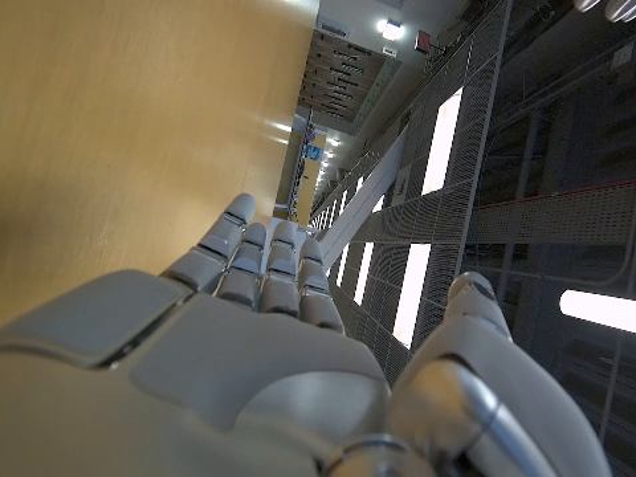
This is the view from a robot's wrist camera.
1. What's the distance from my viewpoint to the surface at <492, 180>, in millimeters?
That's 3548 millimeters.
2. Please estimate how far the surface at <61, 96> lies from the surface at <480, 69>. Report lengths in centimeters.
It comes to 389.4 centimeters.
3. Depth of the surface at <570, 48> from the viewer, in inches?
Maybe 100.8 inches.
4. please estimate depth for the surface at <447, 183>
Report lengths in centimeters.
Maybe 338.3 centimeters.
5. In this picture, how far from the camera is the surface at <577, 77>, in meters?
Estimated at 2.631 meters.
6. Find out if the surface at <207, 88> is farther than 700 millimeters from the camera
No
